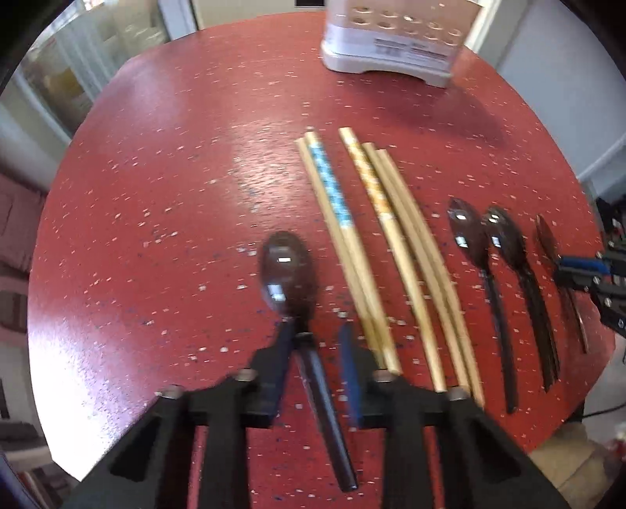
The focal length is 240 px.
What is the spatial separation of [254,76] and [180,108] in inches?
3.37

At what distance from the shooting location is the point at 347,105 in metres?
0.177

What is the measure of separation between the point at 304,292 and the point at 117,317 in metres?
0.138

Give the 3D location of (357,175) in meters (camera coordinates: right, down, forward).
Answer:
(0.029, -0.063, 0.155)

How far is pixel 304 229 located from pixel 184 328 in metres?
0.095

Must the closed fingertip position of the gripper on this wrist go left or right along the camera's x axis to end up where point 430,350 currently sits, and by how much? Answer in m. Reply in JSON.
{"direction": "right", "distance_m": 0.065}

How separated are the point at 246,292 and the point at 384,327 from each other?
7.9 cm

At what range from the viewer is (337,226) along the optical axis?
0.141 m

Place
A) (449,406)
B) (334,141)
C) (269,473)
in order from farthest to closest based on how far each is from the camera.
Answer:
(334,141) > (269,473) > (449,406)

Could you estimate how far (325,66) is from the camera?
19.8 cm

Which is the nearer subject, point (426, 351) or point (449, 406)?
point (449, 406)

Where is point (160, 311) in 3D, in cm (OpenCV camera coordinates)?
(-9.8, 2.7, 12.8)

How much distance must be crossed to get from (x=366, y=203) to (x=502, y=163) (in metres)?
0.164

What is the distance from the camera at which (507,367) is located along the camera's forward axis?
0.118 metres

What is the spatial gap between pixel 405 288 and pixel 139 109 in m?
0.343

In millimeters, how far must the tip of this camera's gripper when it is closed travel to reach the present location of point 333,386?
33

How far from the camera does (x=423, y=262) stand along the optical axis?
134 millimetres

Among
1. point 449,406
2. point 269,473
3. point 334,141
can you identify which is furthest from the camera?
point 334,141

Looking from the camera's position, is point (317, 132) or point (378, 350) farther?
point (317, 132)

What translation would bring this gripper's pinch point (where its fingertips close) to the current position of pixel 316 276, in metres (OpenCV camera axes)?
(0.000, -0.030, 0.005)

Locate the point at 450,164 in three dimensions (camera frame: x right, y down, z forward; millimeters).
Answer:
(110, -84, 162)

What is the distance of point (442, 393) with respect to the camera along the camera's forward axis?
69 millimetres

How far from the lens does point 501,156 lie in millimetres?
171

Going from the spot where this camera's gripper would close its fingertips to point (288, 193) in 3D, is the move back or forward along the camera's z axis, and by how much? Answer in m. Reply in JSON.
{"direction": "forward", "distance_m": 0.019}

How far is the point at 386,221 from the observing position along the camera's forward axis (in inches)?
5.48

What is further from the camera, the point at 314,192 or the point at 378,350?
the point at 314,192

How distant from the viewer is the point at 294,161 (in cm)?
15.7
